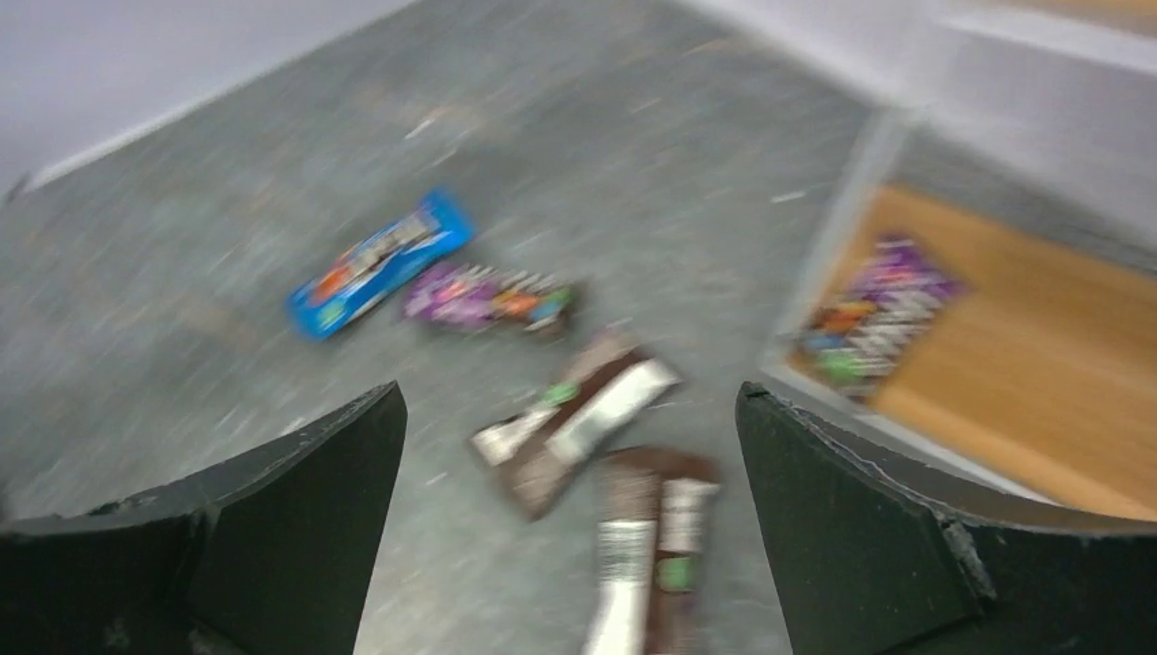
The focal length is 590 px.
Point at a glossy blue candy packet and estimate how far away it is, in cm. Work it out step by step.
Position in the image: (379, 265)
Edge pixels: (297, 323), (460, 208)
Apparent size = √((460 − 297)² + (323 − 208)²) = 199 px
Physical size ≈ 14.3 cm
Distance = focal length × physical size ÷ apparent size = 590 × 14.3 ÷ 199 = 42.4 cm
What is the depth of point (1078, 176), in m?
0.459
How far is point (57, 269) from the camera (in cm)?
46.5
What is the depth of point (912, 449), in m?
0.350
